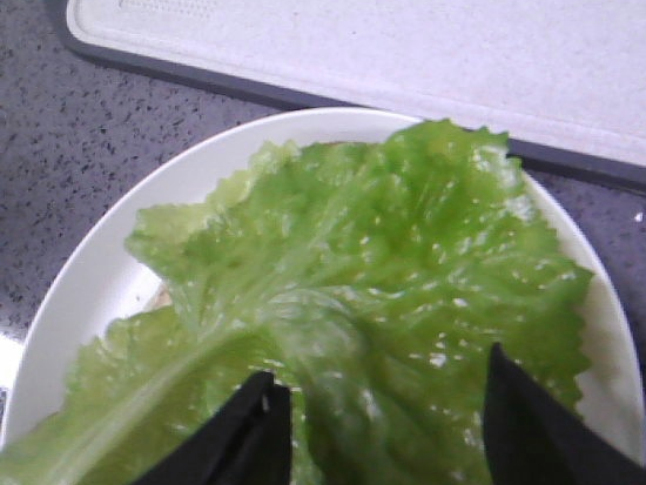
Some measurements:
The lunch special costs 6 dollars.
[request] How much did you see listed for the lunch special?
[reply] The lunch special costs 6 dollars.
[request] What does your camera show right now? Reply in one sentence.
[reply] Green lettuce lies on a round white plate on a dark speckled surface, with my dark gripper fingers in front and a pale, dark-edged board or tray behind it.
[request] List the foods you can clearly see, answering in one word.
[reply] Lettuce
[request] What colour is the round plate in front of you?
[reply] White
[request] In the wrist-mounted camera's frame, is an up or a down shift needed to point at the lettuce at pixel 376,243? Answer in a sentence.
[reply] For pointing at the lettuce at pixel 376,243, the required shift in the wrist image is up.
[request] Give me the depth of the lettuce at pixel 376,243. Answer in a sentence.
[reply] Along the camera's viewing axis, the lettuce at pixel 376,243 is 6.0 in out.
